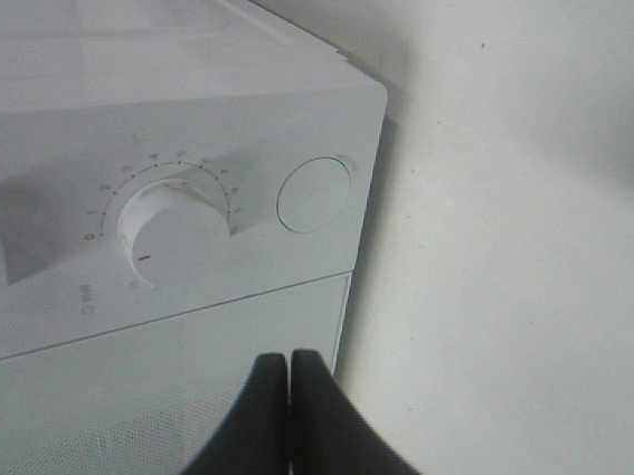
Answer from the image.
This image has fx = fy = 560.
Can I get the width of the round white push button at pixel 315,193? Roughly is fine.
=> About 3 centimeters, judging by the image.
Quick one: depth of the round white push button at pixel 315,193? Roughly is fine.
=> 23 centimeters.
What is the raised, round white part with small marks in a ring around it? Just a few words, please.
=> a control dial
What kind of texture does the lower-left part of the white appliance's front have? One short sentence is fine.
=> It is covered in a fine mesh-like pattern of tiny dots.
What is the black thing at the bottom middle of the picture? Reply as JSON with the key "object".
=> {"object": "gripper"}
